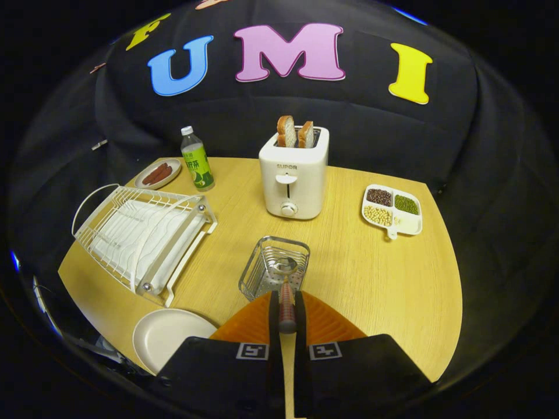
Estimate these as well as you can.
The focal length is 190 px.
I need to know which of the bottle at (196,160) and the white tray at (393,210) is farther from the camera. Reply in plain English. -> The bottle, it's more distant.
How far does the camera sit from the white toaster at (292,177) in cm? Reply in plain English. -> It's roughly 32.5 cm from the lens.
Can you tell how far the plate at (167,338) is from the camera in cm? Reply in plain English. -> 20.9 cm from the camera.
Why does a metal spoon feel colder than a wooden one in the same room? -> Metal conducts heat away from your hand faster than wood does.
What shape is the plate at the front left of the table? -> Round
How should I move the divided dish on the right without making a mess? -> Keep it level and lift it gently so the loose beans or grains don't spill or mix.
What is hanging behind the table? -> A dark cloth backdrop with large colourful letters on it hangs behind the table.
